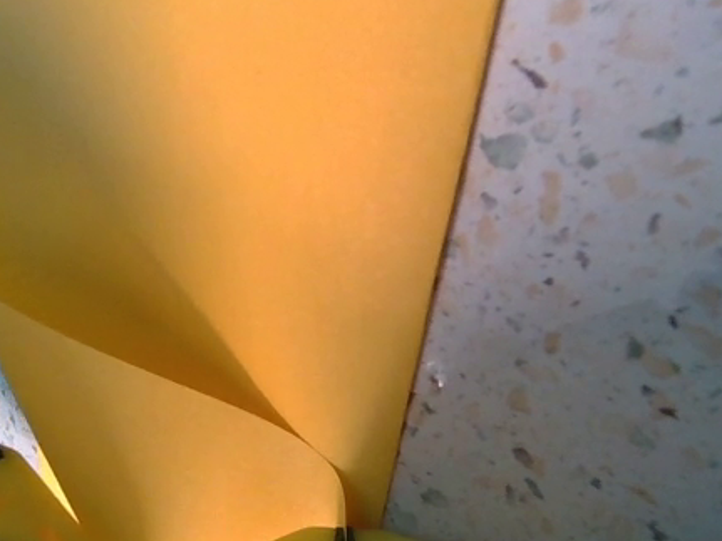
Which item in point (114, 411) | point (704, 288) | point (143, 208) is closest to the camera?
point (704, 288)

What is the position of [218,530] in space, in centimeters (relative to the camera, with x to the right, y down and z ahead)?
(-2.5, 4.5, 11.0)

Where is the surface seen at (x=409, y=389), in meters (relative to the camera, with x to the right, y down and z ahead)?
(0.006, 0.014, 0.079)

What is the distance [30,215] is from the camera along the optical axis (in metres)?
0.125

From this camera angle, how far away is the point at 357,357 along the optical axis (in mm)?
82

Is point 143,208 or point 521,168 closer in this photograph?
point 521,168

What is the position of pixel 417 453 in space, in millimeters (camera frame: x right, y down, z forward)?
(7, 23, 81)

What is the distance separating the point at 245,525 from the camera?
105 mm

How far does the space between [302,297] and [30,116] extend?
0.067 meters

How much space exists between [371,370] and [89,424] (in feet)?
0.258

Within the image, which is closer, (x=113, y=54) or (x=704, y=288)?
(x=704, y=288)

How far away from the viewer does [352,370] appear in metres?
0.084

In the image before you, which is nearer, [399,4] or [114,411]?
[399,4]

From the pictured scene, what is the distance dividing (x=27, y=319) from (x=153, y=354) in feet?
0.136

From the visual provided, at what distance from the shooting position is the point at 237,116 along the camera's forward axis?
0.085m

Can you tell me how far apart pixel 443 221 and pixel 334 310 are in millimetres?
20

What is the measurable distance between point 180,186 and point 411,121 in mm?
41

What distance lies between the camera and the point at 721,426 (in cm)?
5.8

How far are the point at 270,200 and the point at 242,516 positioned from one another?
0.054 metres

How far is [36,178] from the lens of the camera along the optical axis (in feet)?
0.396

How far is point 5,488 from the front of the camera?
0.350 ft

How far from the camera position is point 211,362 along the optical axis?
0.333 feet

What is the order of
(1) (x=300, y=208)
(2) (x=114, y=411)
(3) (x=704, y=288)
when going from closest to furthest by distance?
(3) (x=704, y=288)
(1) (x=300, y=208)
(2) (x=114, y=411)
